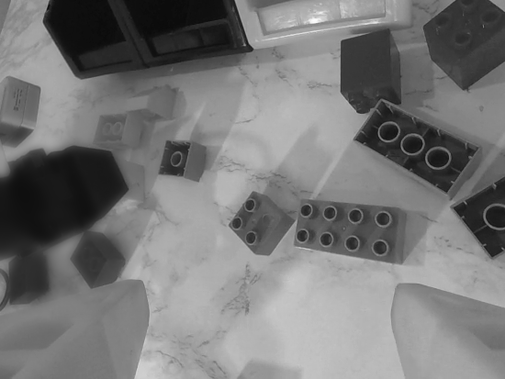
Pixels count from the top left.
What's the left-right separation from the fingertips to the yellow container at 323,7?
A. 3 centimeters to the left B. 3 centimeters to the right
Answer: B.
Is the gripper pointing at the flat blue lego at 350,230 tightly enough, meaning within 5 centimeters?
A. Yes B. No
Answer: B.
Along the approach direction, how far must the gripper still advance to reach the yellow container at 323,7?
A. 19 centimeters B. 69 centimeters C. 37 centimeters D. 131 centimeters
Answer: A.
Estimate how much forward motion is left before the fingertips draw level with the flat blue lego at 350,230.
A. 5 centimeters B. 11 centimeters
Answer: B.
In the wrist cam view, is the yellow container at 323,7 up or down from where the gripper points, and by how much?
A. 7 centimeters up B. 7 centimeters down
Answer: A.
